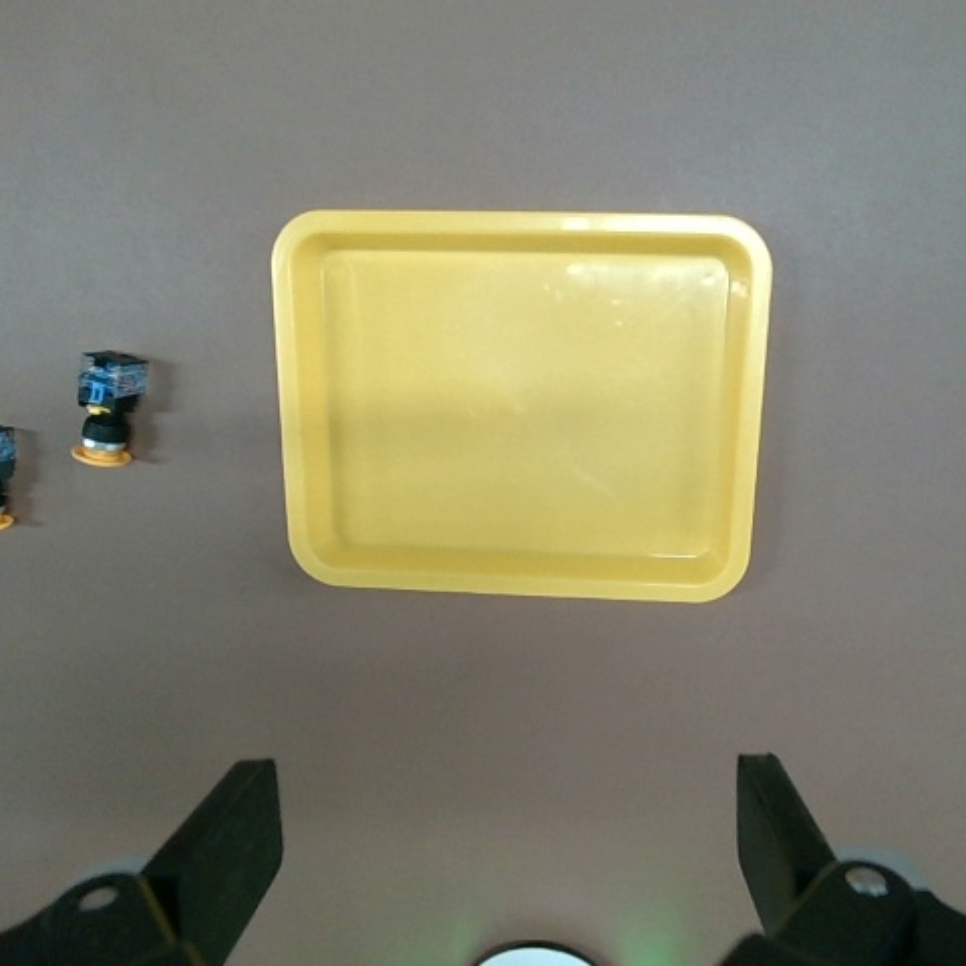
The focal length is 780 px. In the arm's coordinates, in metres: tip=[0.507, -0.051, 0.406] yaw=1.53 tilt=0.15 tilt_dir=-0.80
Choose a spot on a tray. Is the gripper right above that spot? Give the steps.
Tray: pixel (522, 391)
Spot straight below the gripper: (598, 442)
Error right in the image ≈ -0.054 m
Error up in the image ≈ 0.037 m
Image right, in the arm's axes = (cos(yaw), sin(yaw)) = (cos(1.53), sin(1.53)) = (0.041, 0.999)
Image up, in the arm's axes = (-sin(yaw), cos(yaw)) = (-0.999, 0.041)
Move = error right · image right + error up · image up = -0.054 · (0.041, 0.999) + 0.037 · (-0.999, 0.041) = (-0.039, -0.052) m
Goal = tip + move = (0.507, -0.051) + (-0.039, -0.052) = (0.468, -0.103) m
Distance to move = √((-0.039)² + (-0.052)²) = 0.065 m
Lined up (within 0.02 m)? 0.065 ≥ 0.02, so no
